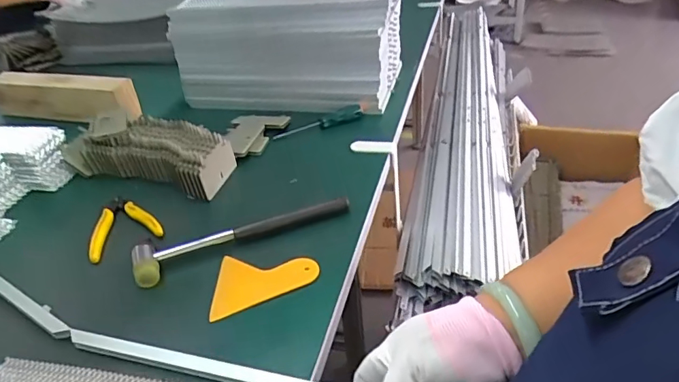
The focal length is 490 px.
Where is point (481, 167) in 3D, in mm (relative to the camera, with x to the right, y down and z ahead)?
(236, -39, 818)

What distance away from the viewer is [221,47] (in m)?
0.771

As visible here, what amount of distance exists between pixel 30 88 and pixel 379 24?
600 millimetres

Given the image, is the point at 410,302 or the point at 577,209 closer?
the point at 410,302

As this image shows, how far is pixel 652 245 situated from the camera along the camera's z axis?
20.1cm

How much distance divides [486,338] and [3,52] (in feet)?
3.812

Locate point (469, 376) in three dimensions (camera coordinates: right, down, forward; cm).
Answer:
(8.9, 12.8, 34.0)

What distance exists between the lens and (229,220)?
0.727 m

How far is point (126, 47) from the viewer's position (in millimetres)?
1107

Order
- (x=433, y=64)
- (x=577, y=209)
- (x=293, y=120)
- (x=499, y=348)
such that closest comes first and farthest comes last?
(x=499, y=348) < (x=293, y=120) < (x=577, y=209) < (x=433, y=64)

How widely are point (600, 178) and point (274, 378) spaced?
953 mm

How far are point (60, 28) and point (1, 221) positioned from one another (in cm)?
69.8

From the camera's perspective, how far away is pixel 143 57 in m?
1.083

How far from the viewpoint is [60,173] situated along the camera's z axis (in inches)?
26.04

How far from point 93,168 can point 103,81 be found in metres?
0.201

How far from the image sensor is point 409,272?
66.3 cm

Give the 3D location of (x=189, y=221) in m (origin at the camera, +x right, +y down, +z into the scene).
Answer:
(-0.214, 0.043, 0.704)

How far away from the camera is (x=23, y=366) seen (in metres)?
0.414

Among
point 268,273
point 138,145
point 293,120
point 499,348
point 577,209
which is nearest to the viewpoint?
point 499,348

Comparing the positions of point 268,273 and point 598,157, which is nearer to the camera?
point 268,273

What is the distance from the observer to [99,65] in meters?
1.124

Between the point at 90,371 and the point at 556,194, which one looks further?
the point at 556,194

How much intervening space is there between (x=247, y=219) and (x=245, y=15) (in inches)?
12.05
